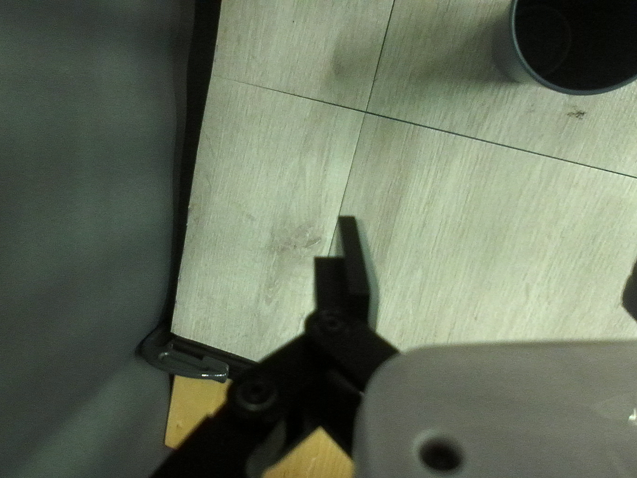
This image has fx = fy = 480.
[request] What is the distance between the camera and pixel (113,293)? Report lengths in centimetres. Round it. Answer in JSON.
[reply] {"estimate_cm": 45}
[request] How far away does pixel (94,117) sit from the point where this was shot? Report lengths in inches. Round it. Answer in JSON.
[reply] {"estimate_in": 15}
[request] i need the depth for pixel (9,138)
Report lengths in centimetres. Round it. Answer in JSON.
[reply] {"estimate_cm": 31}
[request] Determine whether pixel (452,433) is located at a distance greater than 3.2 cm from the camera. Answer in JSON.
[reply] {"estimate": true}
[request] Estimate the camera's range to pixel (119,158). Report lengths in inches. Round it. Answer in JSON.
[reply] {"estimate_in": 17}
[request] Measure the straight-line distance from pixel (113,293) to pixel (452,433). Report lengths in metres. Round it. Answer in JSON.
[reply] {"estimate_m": 0.44}
